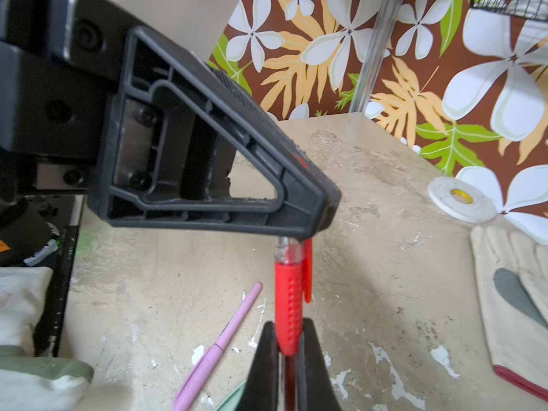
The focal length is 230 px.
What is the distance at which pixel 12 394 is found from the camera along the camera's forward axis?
0.171m

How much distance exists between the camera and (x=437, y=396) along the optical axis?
232 millimetres

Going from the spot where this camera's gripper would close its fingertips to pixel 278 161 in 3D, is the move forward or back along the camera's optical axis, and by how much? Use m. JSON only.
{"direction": "back", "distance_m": 0.025}

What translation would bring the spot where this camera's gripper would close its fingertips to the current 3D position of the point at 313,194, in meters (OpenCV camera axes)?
(0.008, -0.054, -0.028)

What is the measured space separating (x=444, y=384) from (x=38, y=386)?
36.5 cm

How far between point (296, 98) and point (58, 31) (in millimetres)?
652

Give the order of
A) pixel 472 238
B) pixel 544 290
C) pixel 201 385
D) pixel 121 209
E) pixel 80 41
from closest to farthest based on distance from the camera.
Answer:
pixel 80 41, pixel 121 209, pixel 201 385, pixel 544 290, pixel 472 238

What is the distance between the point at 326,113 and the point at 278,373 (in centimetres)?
75.2

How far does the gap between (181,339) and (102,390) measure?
72 millimetres

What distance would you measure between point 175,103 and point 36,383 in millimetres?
232

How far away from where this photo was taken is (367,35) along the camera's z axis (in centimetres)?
62.3

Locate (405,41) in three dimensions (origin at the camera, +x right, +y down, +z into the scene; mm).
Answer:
(336, -392, 580)

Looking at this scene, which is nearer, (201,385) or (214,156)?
(214,156)

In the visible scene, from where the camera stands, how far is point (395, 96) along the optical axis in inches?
25.09

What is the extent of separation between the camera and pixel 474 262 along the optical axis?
35.2 centimetres

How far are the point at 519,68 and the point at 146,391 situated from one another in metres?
0.709

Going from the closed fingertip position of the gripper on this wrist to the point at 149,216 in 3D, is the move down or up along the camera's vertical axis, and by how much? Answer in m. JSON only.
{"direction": "up", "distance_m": 0.047}

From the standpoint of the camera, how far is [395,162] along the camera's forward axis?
1.747 feet

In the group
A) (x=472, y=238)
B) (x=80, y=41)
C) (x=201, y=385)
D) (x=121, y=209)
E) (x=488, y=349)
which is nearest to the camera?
(x=80, y=41)

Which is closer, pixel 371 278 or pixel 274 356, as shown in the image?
pixel 274 356

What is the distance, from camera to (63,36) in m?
0.063

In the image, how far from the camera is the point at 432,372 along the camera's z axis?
0.807 feet

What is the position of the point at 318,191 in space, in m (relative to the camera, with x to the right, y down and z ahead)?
(0.013, -0.004, 0.067)

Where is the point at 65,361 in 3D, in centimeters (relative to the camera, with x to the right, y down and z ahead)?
(-16.9, 11.8, 19.3)

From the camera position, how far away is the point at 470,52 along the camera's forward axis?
18.12 inches

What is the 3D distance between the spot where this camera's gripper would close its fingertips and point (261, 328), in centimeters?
18.9

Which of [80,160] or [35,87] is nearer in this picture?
[35,87]
